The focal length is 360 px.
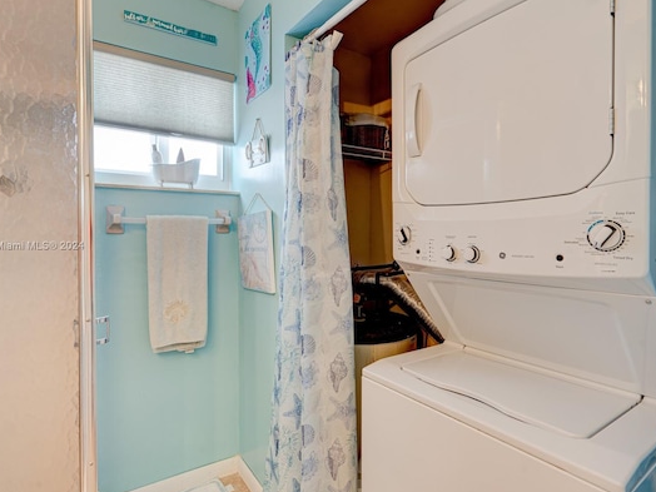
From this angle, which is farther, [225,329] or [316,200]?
[225,329]

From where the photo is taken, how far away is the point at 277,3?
1.74 metres

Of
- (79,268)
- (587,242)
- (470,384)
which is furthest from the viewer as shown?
(79,268)

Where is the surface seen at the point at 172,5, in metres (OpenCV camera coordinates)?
(-0.86, -1.32, 1.99)

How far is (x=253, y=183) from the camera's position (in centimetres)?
202

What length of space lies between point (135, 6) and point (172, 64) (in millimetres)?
310

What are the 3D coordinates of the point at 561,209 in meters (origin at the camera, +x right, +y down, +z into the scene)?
(0.54, -0.08, 0.85)

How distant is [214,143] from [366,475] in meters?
1.89

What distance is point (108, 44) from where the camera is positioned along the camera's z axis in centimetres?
184

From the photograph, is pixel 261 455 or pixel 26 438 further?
pixel 261 455

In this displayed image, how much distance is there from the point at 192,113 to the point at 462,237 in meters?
1.73

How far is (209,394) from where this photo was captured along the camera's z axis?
2134 millimetres

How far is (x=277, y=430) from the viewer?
155cm

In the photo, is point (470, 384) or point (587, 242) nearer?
point (587, 242)

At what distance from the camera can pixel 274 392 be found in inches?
62.6

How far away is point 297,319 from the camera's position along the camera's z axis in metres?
1.48

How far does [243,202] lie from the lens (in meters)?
2.15

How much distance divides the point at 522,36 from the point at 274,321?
4.91ft

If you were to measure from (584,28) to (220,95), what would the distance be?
1878mm

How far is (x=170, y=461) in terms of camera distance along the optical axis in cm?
202

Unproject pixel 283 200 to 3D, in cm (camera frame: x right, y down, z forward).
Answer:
(-21, -21, 170)

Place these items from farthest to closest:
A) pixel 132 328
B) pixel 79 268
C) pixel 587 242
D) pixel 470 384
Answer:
pixel 132 328
pixel 79 268
pixel 470 384
pixel 587 242

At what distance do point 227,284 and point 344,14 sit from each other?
1.53 meters
